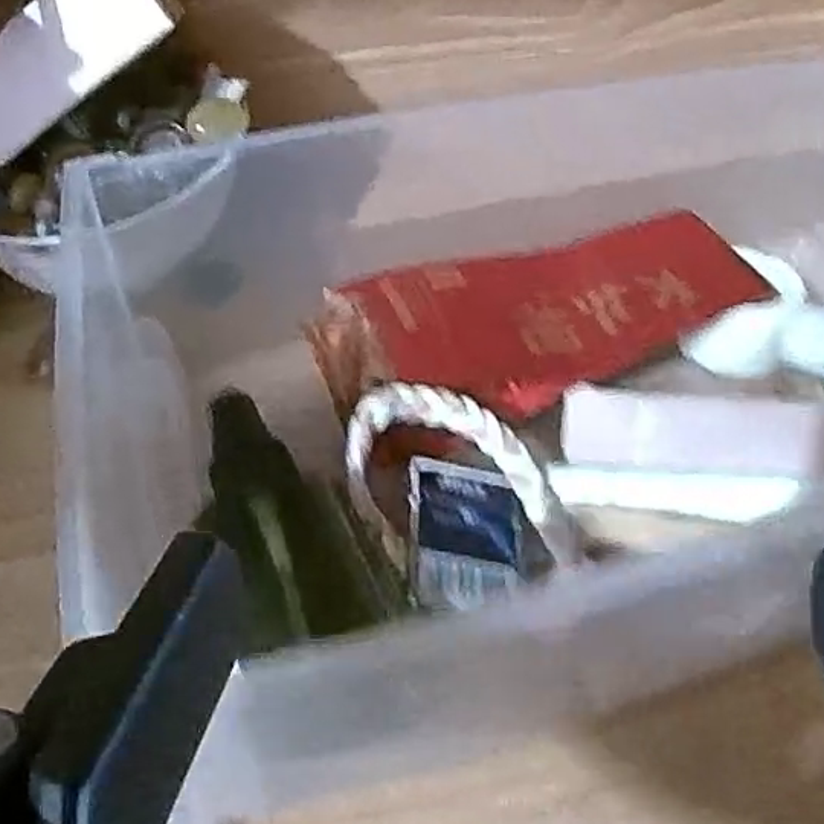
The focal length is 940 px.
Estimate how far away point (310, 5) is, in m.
0.337
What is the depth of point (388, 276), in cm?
27.3
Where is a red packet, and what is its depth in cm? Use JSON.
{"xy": [508, 331], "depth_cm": 26.1}
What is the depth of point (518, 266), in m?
0.287
